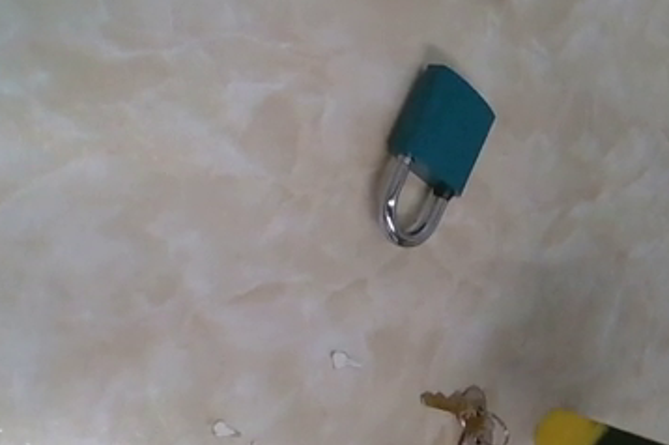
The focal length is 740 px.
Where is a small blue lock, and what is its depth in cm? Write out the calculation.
Position in the image: (445, 118)
Endpoints: (391, 239), (463, 81)
Size in the image = sqrt((463 - 391)**2 + (239 - 81)**2) = 174 px
Actual size ~ 6.2 cm
Distance = focal length * actual size / size in the image = 740 * 6.2 / 174 = 26.4 cm
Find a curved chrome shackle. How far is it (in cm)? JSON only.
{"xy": [425, 221], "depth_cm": 27.7}
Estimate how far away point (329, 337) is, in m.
0.264
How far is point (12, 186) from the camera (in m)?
0.185
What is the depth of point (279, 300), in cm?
24.6
